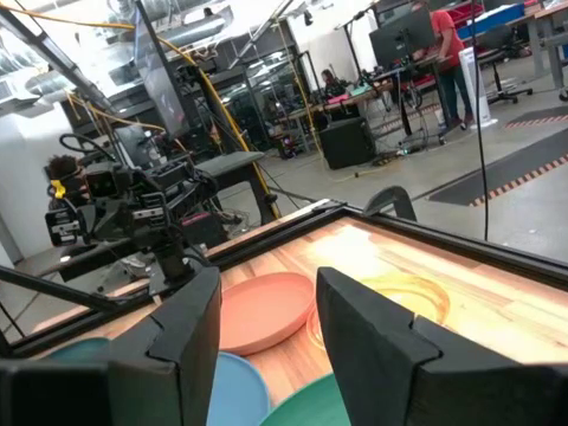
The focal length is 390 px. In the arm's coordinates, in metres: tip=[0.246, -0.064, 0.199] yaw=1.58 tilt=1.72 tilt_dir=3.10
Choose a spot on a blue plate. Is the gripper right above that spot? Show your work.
Blue plate: pixel (238, 407)
Spot straight below the gripper: below the image
Gap right in the image ≈ -0.081 m
Gap up in the image ≈ 0.212 m
Image right, in the arm's axes = (cos(yaw), sin(yaw)) = (cos(1.58), sin(1.58)) = (-0.009, 1.000)
Image up, in the arm's axes = (-sin(yaw), cos(yaw)) = (-1.000, -0.009)
Move = gap right × image right + gap up × image up = -0.081 × (-0.009, 1.000) + 0.212 × (-1.000, -0.009) = (-0.211, -0.083) m
Goal = tip + move = (0.246, -0.064) + (-0.211, -0.083) = (0.035, -0.147) m
Distance to move = √((-0.211)² + (-0.083)²) = 0.227 m
Lined up (within 0.02 m)? 0.227 ≥ 0.02, so no
